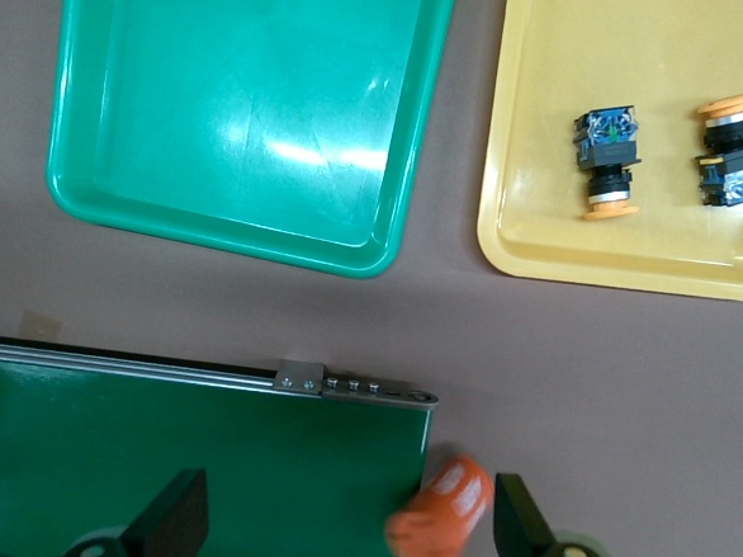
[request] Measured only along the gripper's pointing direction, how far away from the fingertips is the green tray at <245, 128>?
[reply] approximately 222 millimeters
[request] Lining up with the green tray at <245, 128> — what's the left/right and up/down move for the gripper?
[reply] left: 93 millimeters, up: 168 millimeters
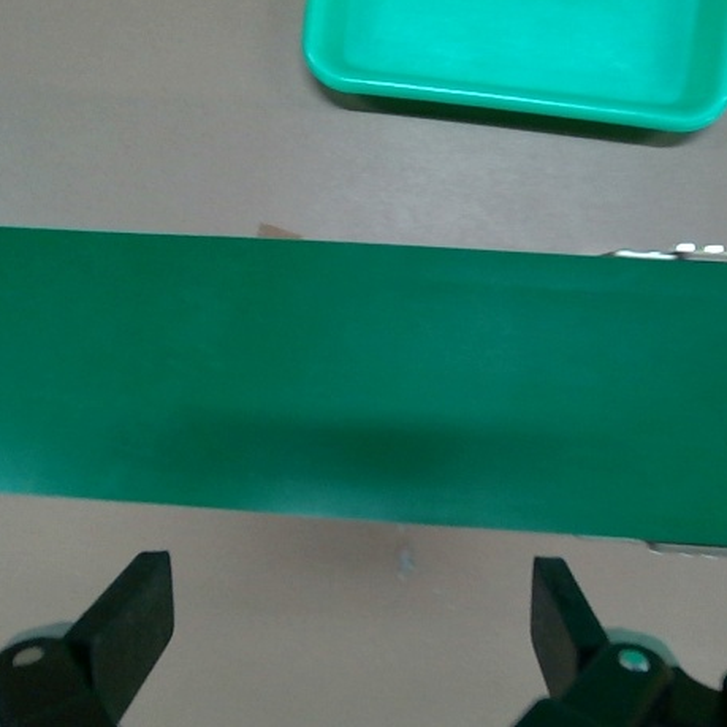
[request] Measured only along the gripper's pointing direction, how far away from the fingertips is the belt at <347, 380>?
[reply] approximately 167 millimeters
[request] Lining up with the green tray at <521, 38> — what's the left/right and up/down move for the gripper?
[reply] right: 89 millimeters, up: 225 millimeters
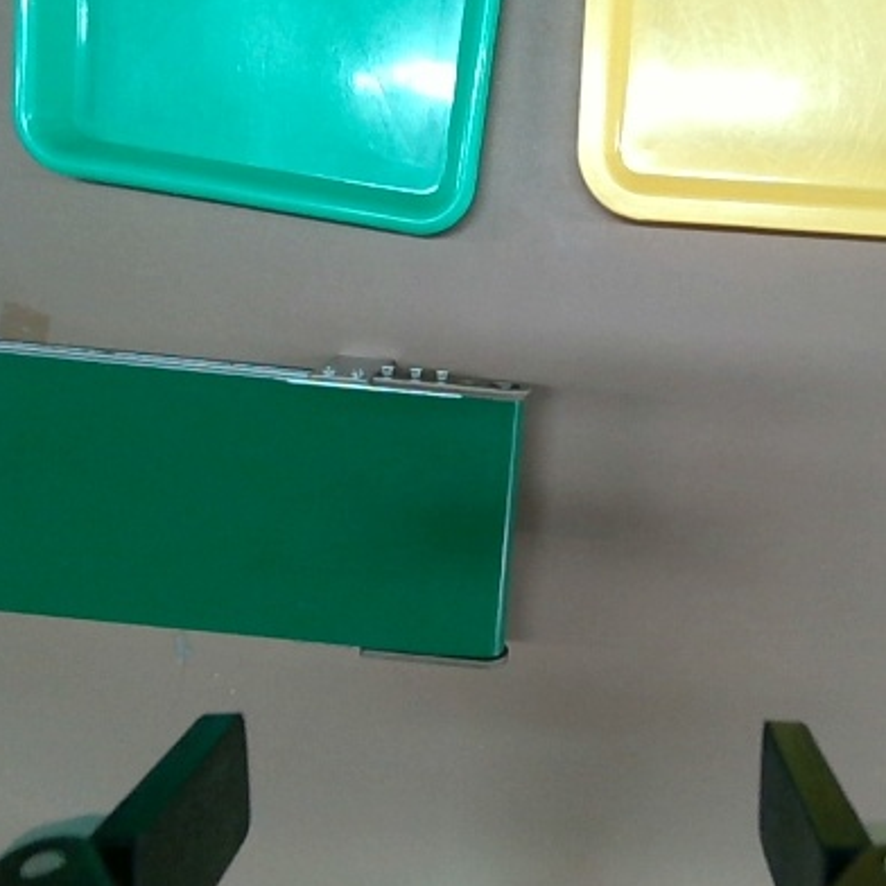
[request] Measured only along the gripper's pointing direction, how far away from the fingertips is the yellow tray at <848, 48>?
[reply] approximately 338 millimeters
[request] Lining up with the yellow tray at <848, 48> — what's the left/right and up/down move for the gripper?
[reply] right: 166 millimeters, up: 227 millimeters
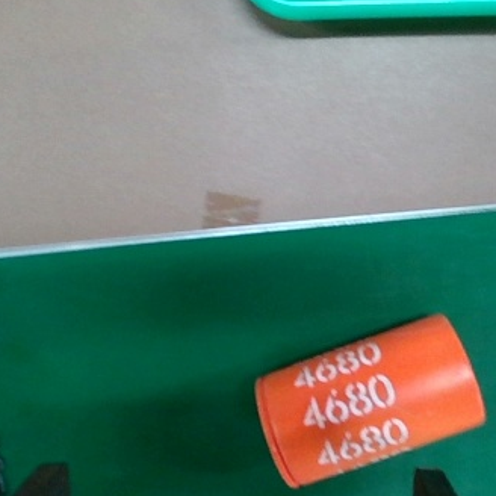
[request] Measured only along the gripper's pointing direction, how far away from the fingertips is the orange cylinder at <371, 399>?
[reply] approximately 60 millimeters
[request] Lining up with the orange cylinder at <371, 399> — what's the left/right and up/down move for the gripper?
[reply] right: 44 millimeters, up: 3 millimeters
